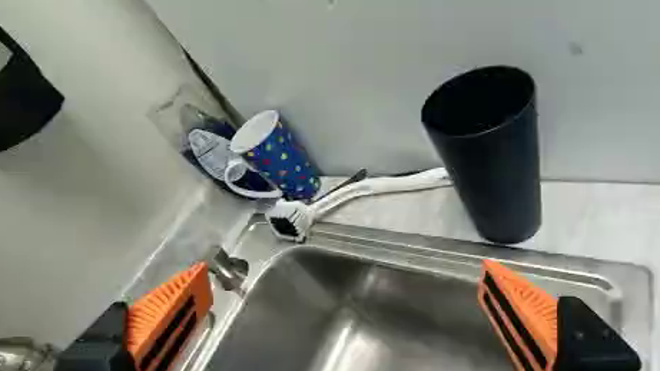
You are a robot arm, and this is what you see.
With fake shallow focus locked on the nearest part of the scene, which of the handle or the tall black cup would look crisper?

the tall black cup

Suppose a light puff of air blows the tall black cup slightly toward the camera's left. Do the tall black cup and the handle end up further apart or closer together?

closer together

If a bug swapped left and right in a detector, which object would it wrongly call the right one, the tall black cup or the handle?

the handle

If a depth image from this camera shows near things brighter, would the handle appear brighter than the tall black cup?

no

